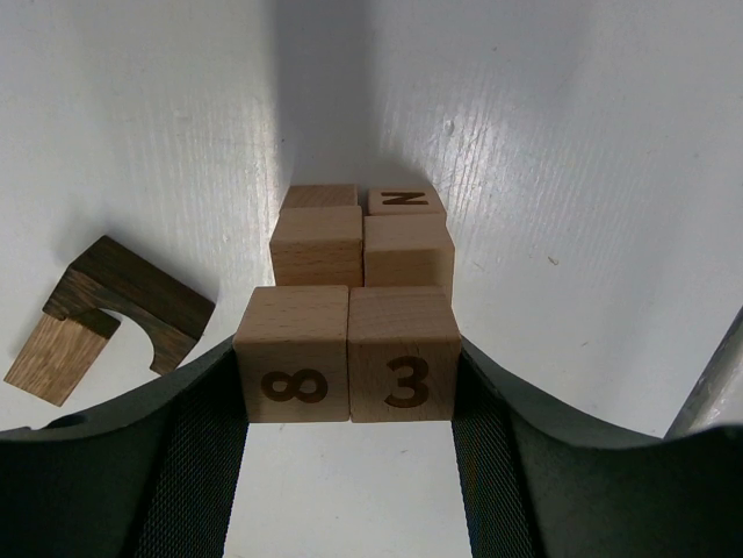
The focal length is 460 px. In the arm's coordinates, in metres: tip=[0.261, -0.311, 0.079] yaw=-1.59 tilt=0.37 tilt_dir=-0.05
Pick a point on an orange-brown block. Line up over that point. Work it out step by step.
Orange-brown block: pixel (52, 355)
Where the gripper would land: (351, 335)
Error right in the image ≈ -0.149 m
Error up in the image ≈ -0.051 m
Image right, in the arm's axes = (cos(yaw), sin(yaw)) = (cos(-1.59), sin(-1.59)) = (-0.019, -1.000)
Image up, in the arm's axes = (-sin(yaw), cos(yaw)) = (1.000, -0.019)
Move = error right × image right + error up × image up = -0.149 × (-0.019, -1.000) + (-0.051) × (1.000, -0.019) = (-0.048, 0.150) m
New position = tip + move = (0.261, -0.311) + (-0.048, 0.150) = (0.213, -0.161) m
Length of the move = √((-0.048)² + 0.150²) = 0.157 m
Lined up already (within 0.02 m)? 0.157 ≥ 0.02, so no
